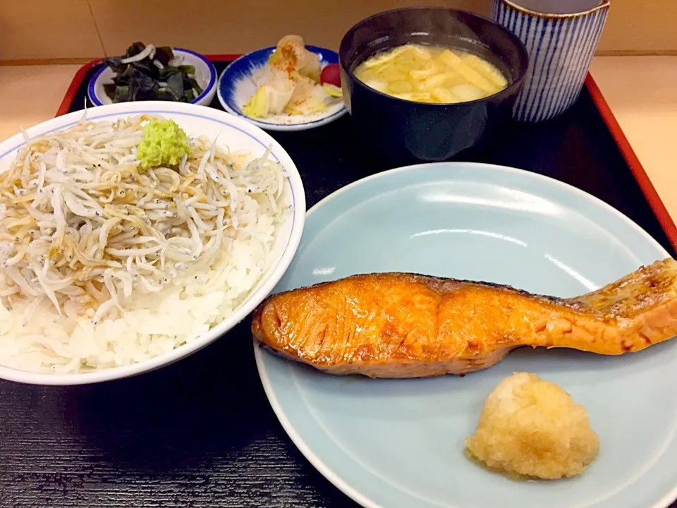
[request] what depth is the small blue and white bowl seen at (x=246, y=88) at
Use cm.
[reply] 49.6
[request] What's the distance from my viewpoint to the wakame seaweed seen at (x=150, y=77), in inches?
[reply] 18.9
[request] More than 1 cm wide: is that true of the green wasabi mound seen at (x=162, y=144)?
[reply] Yes
